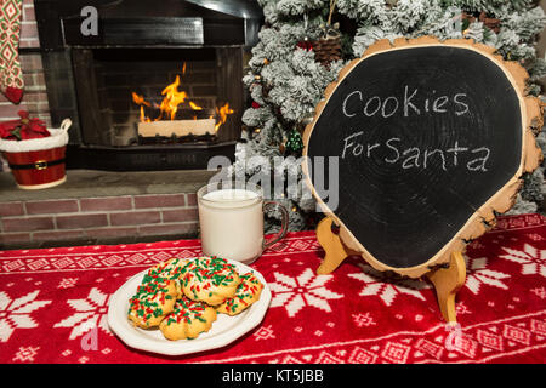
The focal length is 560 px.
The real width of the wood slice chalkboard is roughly 28.0 cm.
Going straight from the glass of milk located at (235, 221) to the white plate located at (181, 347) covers 22.4 cm.
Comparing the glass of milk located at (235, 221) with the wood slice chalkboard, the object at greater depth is the glass of milk.
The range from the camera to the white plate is 59.1 cm.
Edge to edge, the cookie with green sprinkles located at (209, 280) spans 6.8 cm.
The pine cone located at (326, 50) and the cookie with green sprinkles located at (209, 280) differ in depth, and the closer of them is the cookie with green sprinkles.
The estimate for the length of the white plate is 16.9 cm.
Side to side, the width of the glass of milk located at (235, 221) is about 11.8 cm.
